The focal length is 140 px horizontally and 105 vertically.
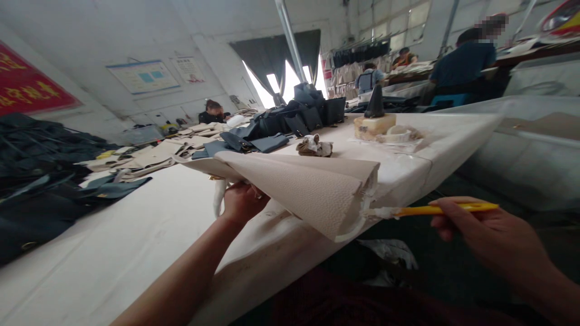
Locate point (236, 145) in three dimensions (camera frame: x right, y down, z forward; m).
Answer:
(-0.324, -0.145, 0.825)

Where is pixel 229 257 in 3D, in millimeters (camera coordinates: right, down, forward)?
(-128, 249, 290)

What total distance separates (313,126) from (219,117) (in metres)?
2.315

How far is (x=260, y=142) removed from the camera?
2.769ft

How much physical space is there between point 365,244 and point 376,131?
33.50 inches

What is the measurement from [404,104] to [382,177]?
1.180m

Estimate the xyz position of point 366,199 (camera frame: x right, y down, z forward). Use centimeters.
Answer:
(16.0, 10.3, 31.4)

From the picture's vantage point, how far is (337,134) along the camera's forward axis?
760 mm

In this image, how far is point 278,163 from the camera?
172 mm

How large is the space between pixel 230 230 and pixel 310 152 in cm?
35.1

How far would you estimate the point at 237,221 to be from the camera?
252 millimetres

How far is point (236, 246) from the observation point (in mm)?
313

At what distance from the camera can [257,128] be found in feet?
3.442

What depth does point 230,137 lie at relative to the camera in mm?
842

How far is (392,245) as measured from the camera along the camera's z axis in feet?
2.704

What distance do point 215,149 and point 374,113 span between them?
81.8cm

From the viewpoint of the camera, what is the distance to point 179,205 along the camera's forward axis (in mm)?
552
